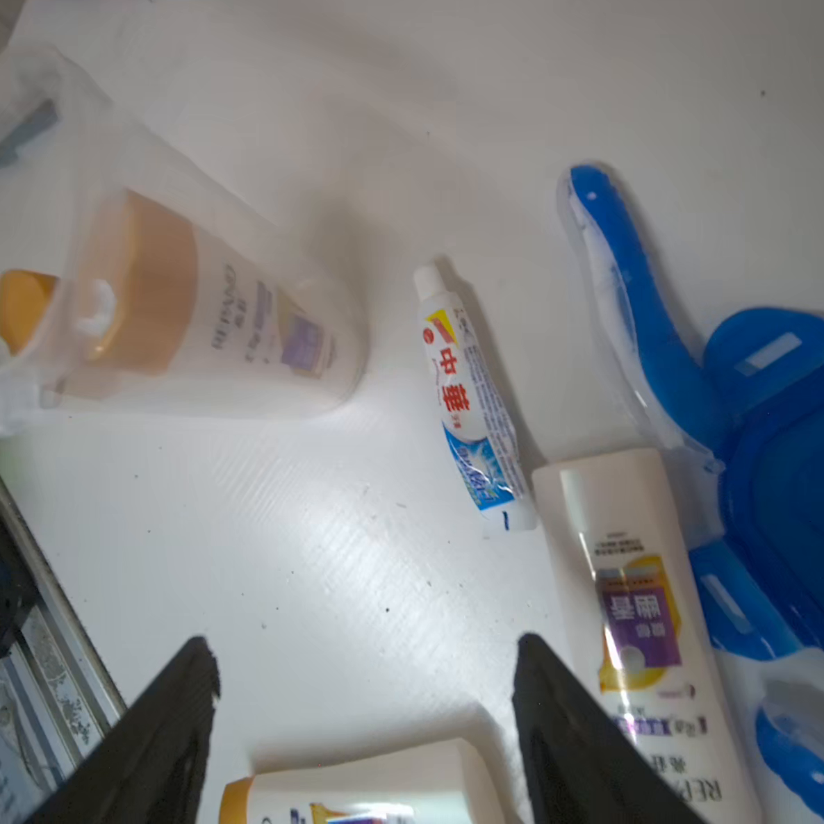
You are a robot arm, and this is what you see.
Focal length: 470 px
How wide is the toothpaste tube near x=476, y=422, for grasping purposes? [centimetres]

2 cm

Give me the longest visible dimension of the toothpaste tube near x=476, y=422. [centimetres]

10 cm

